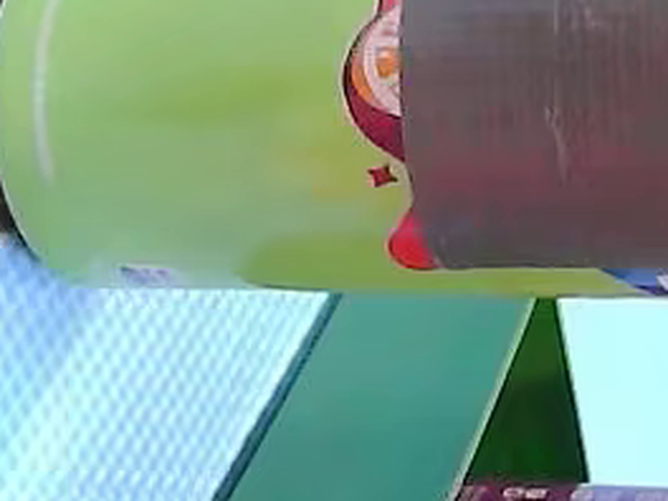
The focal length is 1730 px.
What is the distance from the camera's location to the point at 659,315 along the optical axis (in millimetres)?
609

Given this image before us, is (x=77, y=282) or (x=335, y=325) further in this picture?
(x=335, y=325)

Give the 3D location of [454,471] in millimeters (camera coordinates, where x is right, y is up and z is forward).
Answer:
(21, -38, 293)

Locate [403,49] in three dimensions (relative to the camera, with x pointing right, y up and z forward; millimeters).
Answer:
(9, 25, 208)

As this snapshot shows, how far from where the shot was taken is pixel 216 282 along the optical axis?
240 millimetres

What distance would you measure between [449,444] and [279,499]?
31mm

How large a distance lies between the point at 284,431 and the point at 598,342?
239 millimetres

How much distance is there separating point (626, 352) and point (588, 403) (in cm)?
4.9

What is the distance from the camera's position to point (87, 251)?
23.9 cm

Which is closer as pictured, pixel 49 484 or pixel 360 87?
pixel 360 87

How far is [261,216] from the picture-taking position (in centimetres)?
22.2

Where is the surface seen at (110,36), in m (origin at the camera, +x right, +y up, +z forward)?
(-0.030, 0.029, 0.227)

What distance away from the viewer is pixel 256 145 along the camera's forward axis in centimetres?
21.8

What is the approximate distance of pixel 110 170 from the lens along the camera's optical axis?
0.228m

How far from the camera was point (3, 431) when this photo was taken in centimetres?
24.6

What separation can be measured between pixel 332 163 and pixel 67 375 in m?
0.069

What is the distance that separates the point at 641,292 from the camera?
0.215 m

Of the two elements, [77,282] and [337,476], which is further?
[337,476]

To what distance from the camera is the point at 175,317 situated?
29.1 cm

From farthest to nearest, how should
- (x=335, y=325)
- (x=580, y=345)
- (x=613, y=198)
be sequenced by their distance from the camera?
(x=580, y=345), (x=335, y=325), (x=613, y=198)

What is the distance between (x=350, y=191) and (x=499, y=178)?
0.020m

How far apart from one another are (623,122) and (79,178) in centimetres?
7.6

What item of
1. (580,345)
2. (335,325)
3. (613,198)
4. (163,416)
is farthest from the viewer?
(580,345)
